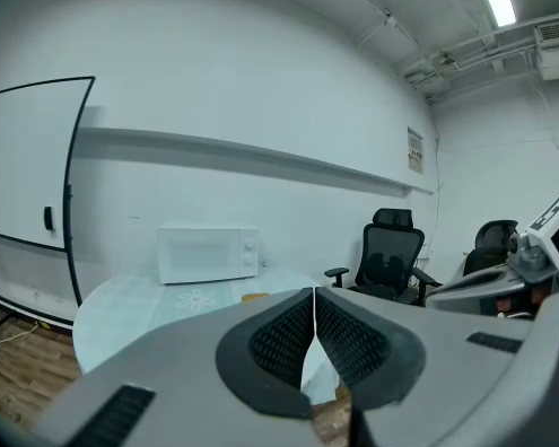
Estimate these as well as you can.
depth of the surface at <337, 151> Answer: around 119.1 cm
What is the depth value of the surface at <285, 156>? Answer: around 114.9 cm
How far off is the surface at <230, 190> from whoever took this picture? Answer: around 113.0 cm
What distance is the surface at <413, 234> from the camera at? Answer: around 104.4 cm
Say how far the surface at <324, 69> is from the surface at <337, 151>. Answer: around 76.4 cm
